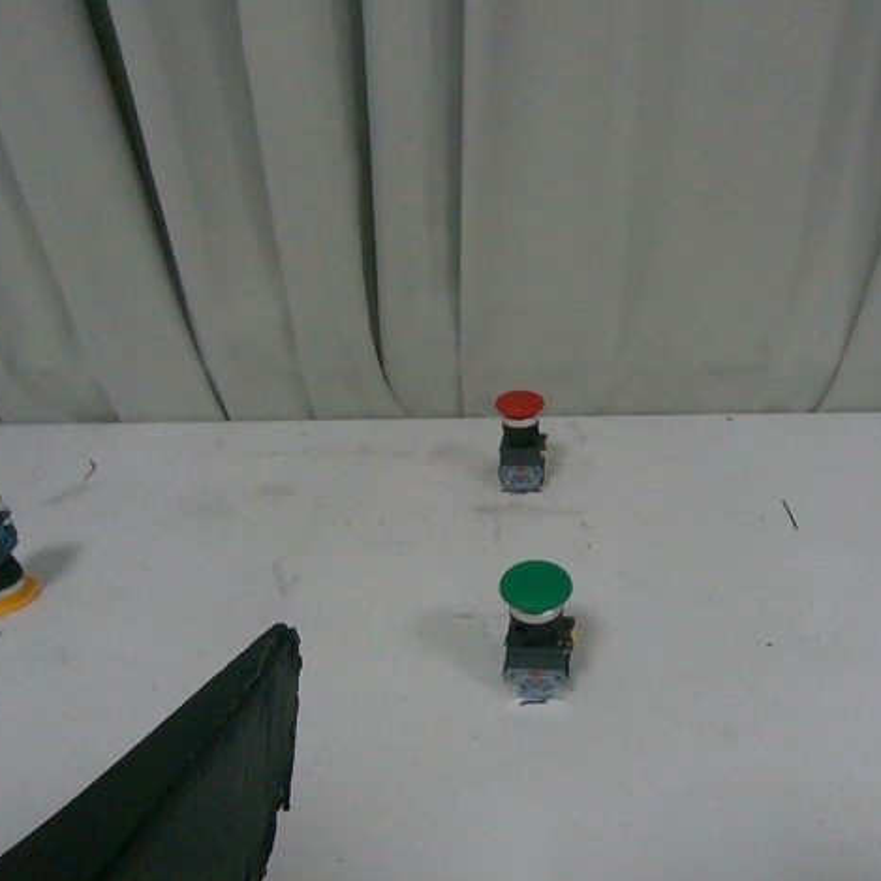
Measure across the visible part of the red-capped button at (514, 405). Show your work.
Actual size ≈ 3.5 cm
Edges: (496, 405), (543, 405)
Apparent size = 543 − 496 = 47 px
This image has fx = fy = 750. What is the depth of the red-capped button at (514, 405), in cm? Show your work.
Depth = focal length × actual size ÷ apparent size = 750 × 3.5 ÷ 47 = 55.9 cm
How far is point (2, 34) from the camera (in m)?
0.517
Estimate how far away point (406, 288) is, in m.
0.614
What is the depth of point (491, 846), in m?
0.346
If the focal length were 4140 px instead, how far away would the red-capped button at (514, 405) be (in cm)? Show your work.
Depth = focal length × actual size ÷ apparent size = 4140 × 3.5 ÷ 47 = 308.3 cm
